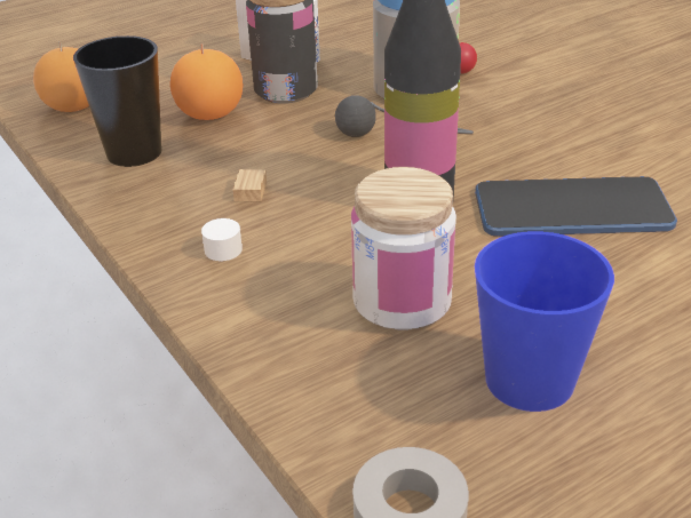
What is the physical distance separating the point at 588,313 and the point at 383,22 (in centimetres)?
45.7

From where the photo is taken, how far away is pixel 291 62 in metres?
0.924

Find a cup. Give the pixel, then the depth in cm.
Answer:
(538, 340), 54.7 cm

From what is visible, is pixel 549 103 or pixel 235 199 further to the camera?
pixel 549 103

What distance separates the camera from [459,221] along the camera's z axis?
30.42 inches

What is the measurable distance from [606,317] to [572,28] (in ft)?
1.750

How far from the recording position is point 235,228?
0.737 meters

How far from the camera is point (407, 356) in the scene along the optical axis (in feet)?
2.102

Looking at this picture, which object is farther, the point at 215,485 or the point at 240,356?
the point at 215,485

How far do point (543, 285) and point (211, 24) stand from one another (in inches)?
26.54

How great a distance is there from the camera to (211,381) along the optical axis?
2.056 ft

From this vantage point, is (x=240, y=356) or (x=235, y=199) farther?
(x=235, y=199)

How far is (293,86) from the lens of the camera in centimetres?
93.9

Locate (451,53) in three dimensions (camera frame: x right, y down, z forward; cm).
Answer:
(8.0, -15.7, 70.1)

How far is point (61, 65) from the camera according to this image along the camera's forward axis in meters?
0.911

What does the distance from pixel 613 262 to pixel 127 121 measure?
0.438 metres

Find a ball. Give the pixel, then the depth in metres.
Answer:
[355, 116], 0.866 metres

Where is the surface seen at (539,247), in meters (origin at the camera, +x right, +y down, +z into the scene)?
(0.126, -0.007, 0.599)

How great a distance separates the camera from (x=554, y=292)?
0.611 metres
